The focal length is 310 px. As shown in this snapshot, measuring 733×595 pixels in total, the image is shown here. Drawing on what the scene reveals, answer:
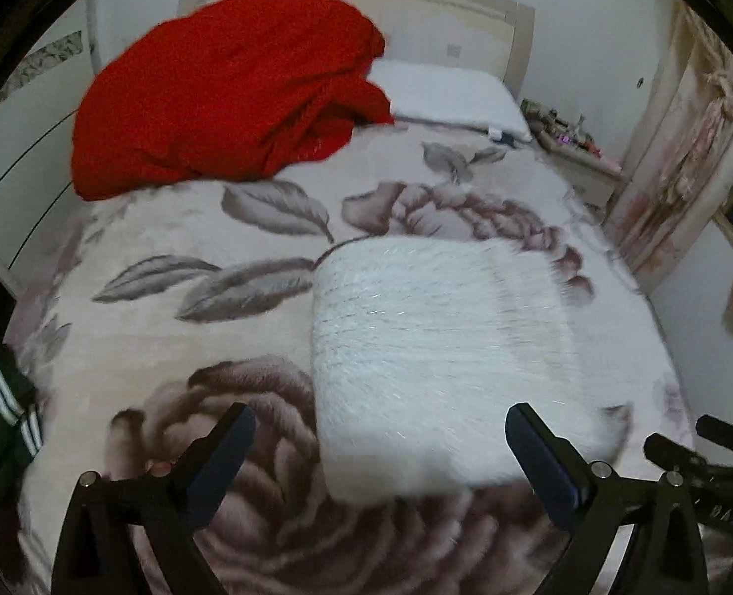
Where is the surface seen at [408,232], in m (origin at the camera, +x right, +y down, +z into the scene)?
(0.066, -0.104, 0.475)

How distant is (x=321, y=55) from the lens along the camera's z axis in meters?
0.556

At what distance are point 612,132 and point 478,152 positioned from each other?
1.162m

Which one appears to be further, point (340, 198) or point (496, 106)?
point (496, 106)

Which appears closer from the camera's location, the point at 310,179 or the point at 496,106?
the point at 310,179

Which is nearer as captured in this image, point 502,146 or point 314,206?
point 314,206

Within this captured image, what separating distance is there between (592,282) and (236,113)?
0.746 metres

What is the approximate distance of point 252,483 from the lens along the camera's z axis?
9.49 inches

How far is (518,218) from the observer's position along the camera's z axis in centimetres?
54.1

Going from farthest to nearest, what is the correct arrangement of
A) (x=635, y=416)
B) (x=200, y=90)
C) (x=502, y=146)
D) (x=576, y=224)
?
(x=502, y=146) → (x=576, y=224) → (x=200, y=90) → (x=635, y=416)

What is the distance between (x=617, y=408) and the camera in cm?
30.1

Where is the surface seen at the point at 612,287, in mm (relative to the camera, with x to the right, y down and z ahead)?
(477, -28, 452)

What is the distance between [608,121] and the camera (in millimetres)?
991

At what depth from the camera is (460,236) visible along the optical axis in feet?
1.588

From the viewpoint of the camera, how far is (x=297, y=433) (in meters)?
0.280

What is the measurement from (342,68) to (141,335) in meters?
0.691

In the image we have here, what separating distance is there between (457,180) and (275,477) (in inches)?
24.07

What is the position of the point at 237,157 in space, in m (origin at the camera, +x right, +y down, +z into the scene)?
(-0.241, -0.263, 0.489)

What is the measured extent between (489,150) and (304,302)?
0.670 meters

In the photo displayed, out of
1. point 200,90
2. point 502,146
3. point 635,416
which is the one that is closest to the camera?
point 635,416

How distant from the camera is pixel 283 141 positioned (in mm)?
526

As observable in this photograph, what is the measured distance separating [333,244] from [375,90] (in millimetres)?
496

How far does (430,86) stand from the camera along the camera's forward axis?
789mm
